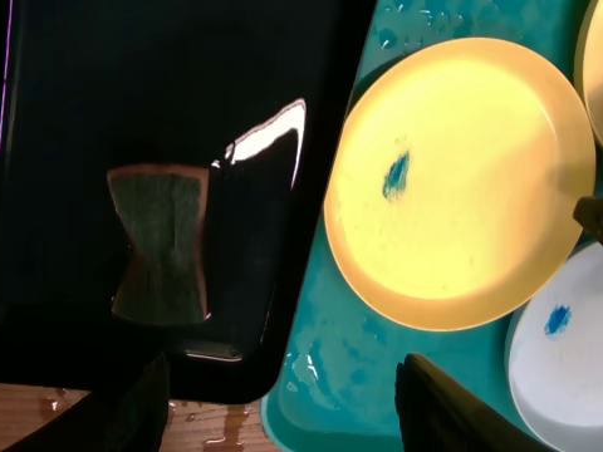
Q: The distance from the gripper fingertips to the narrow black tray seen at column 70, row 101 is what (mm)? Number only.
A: 205
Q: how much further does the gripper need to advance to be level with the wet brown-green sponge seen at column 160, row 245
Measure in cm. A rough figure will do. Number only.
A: 13
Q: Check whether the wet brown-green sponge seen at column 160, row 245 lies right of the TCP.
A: No.
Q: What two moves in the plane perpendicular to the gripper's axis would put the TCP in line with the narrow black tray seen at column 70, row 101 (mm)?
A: left 119, then up 36
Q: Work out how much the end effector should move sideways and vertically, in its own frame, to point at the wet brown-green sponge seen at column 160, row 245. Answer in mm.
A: left 70, then down 38
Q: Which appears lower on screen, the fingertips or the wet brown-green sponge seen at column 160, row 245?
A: The fingertips.
